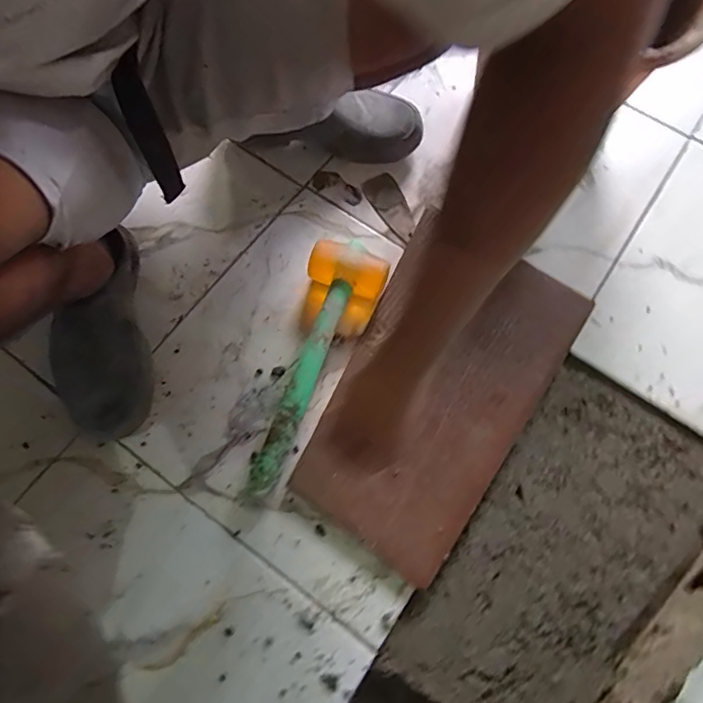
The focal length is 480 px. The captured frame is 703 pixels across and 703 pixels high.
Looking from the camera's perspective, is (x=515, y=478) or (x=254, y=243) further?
(x=254, y=243)

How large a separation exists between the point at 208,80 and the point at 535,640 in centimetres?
61.1

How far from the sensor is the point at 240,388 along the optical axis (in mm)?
573

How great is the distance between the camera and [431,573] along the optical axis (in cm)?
50.4

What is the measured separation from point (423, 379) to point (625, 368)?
34.1 centimetres

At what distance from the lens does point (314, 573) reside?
512mm

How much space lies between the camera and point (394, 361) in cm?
39.4

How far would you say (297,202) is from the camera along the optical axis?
66.1 cm

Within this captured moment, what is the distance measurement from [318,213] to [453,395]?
1.003 feet

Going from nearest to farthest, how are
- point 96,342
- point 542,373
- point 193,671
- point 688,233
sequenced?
point 193,671
point 96,342
point 542,373
point 688,233

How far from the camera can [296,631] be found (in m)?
0.495

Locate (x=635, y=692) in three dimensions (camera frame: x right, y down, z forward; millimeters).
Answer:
(266, 318, 456)

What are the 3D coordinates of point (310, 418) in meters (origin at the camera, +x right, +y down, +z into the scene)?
(-0.047, 0.077, 0.557)

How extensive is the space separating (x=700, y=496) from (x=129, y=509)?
24.94 inches

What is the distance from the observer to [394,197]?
663 mm

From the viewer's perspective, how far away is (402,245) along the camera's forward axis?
0.641m

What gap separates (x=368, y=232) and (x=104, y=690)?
1.792 feet

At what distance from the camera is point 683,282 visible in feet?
2.056

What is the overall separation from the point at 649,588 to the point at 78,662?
0.545 meters

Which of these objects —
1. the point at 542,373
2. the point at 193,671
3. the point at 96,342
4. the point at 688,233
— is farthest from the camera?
the point at 688,233

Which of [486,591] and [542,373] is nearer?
[486,591]

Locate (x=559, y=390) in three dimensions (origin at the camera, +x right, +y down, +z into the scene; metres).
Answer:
(0.254, 0.047, 0.592)

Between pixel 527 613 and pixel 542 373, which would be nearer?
pixel 527 613
